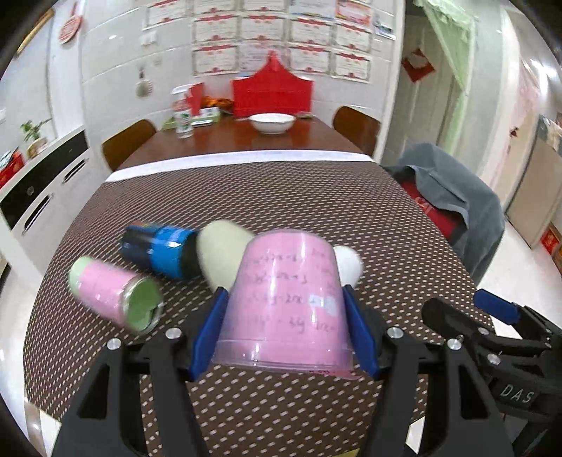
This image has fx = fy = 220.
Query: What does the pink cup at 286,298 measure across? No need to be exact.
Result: 5 cm
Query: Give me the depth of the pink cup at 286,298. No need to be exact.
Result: 8 cm
